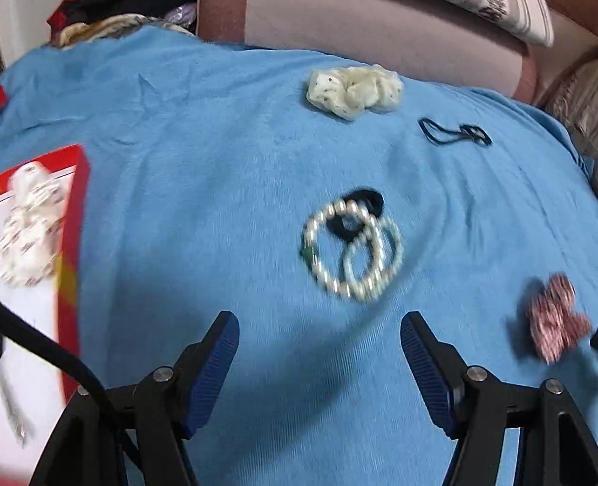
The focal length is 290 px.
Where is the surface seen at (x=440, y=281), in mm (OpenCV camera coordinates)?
(109, 30, 201)

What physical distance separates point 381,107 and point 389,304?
0.815 feet

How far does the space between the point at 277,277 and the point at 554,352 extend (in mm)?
230

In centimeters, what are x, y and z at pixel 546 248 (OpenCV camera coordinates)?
(28.9, 0.7, 24.2)

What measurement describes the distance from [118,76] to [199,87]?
139 mm

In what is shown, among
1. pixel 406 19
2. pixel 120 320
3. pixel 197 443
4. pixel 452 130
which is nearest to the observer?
pixel 197 443

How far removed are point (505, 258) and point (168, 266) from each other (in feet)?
0.954

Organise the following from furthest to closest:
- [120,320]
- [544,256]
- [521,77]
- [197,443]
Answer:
[521,77], [544,256], [120,320], [197,443]

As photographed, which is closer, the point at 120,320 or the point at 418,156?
the point at 120,320

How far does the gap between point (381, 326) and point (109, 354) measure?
17.6cm

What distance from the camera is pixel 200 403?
0.072 metres

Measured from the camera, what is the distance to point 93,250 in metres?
0.171

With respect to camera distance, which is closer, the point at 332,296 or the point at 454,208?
the point at 332,296

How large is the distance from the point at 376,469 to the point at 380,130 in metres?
0.315

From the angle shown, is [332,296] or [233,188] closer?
[332,296]

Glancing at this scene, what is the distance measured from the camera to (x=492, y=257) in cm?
22.3

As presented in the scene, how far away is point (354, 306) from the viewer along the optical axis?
0.181m

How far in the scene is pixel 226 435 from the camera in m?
0.127

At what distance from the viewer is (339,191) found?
23.3 cm

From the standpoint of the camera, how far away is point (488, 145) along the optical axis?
1.092 feet

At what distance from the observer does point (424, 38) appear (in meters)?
0.406

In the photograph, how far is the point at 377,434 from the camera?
13.6 cm

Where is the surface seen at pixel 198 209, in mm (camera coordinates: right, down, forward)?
(-75, -24, 203)
